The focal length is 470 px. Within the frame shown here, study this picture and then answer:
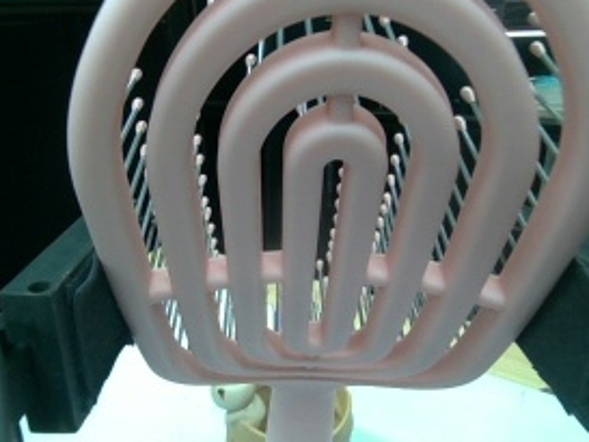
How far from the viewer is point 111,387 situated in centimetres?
41.0

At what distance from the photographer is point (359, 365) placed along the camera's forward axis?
0.088m

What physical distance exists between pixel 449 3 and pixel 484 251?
0.036 metres

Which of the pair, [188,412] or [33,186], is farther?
[33,186]

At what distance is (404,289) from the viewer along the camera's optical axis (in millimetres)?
76

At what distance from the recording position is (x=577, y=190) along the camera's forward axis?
0.066 metres

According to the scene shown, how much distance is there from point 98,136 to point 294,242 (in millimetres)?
32

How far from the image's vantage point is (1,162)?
1094 mm

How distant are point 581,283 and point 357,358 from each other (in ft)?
0.127

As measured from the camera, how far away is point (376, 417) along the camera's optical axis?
1.208ft

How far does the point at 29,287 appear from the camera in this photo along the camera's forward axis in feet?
0.216

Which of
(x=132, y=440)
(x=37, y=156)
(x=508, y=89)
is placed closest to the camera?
(x=508, y=89)

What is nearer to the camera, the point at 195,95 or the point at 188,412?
the point at 195,95

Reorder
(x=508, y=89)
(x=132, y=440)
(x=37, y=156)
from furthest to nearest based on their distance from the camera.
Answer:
(x=37, y=156)
(x=132, y=440)
(x=508, y=89)

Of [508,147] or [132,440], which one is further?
[132,440]

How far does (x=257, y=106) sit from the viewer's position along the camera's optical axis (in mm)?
62

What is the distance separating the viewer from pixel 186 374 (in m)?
0.091

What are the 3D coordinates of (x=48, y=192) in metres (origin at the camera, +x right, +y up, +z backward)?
(-0.655, 0.075, -1.221)

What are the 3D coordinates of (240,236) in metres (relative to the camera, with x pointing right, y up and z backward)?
(-0.008, -0.002, -0.071)

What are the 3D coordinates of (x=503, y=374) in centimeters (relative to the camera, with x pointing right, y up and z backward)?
(17.9, -13.1, -40.8)

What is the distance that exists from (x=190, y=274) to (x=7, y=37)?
123.5 cm

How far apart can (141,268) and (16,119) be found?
124.0 centimetres

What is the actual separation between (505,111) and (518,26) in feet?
5.147
